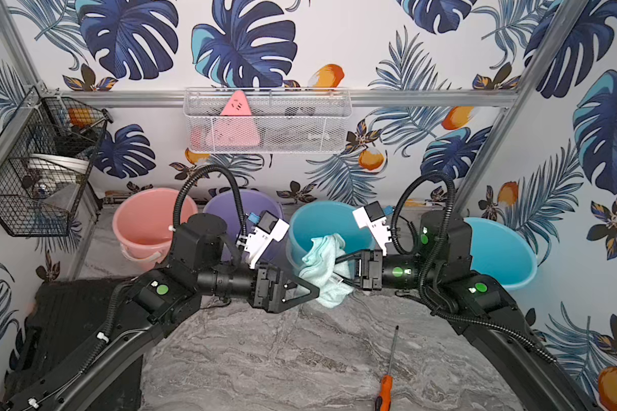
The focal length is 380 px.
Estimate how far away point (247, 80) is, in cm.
93.2
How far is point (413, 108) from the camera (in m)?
0.99
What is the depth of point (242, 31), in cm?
83.6
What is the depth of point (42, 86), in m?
0.93
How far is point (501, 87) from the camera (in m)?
0.95
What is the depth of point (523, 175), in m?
0.95
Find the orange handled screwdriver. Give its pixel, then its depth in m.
(382, 410), 0.819 m
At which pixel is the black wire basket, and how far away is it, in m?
(32, 182), 0.845 m
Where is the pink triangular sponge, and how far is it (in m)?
(235, 126), 0.925 m
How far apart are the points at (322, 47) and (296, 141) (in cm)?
21.4
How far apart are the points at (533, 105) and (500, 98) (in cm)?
7.8
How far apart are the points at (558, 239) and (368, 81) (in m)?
0.56
